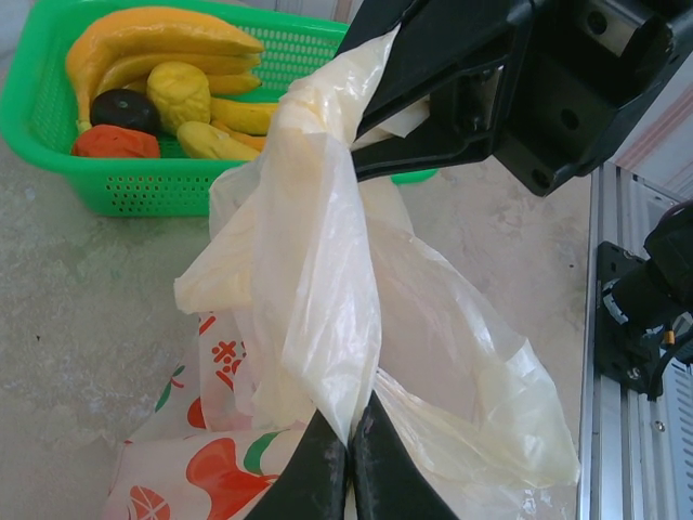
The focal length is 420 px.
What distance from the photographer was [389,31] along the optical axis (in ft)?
0.374

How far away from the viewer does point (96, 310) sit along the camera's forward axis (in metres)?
0.336

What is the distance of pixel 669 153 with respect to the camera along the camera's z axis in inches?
25.36

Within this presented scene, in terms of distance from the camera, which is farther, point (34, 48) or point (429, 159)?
point (34, 48)

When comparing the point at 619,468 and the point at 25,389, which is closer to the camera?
the point at 25,389

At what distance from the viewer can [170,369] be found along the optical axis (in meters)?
0.324

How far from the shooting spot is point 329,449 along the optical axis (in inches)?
2.63

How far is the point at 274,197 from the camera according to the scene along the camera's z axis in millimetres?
103

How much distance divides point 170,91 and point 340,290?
0.407 m

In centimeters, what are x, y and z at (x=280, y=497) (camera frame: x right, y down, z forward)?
(-0.8, 3.3, 5.7)

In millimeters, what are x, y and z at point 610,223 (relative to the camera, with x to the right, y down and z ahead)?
(376, -47, 586)

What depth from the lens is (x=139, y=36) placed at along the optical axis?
39.7 cm

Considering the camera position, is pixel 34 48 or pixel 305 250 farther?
pixel 34 48

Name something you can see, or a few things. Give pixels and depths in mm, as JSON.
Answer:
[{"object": "bunched twist", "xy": [325, 128], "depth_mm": 105}]

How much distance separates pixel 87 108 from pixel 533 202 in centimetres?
53.2

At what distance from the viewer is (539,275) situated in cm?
49.1

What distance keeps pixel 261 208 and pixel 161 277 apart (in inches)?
11.65

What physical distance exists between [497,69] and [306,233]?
0.073 m
